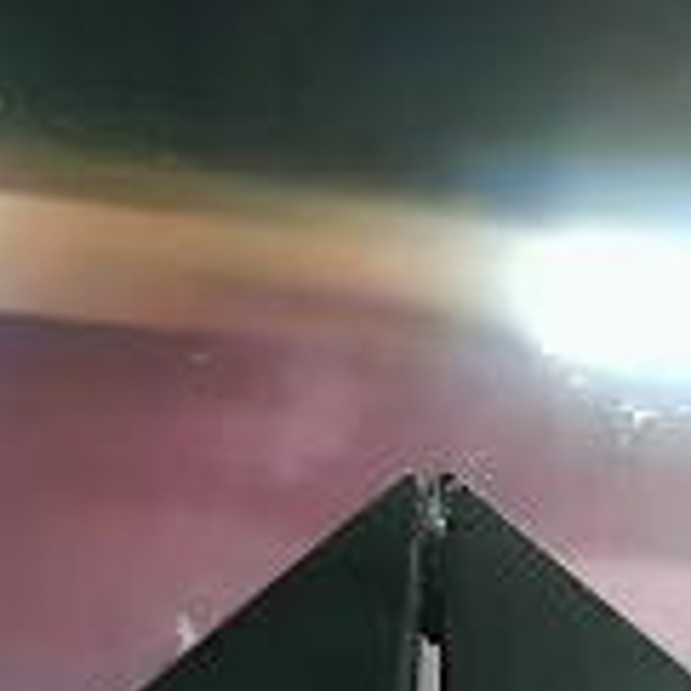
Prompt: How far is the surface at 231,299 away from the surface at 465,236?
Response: About 7.3 centimeters

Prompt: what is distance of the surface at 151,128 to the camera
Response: About 36.1 centimeters

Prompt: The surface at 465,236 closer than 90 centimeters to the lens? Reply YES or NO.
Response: YES

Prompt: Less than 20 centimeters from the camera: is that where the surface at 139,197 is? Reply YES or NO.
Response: NO

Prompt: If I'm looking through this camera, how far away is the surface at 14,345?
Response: About 36.5 centimeters

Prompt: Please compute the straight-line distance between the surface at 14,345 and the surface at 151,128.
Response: About 6.8 centimeters

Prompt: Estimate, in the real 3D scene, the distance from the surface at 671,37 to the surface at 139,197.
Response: About 16.9 centimeters

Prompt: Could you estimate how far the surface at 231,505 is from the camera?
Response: About 40.4 centimeters

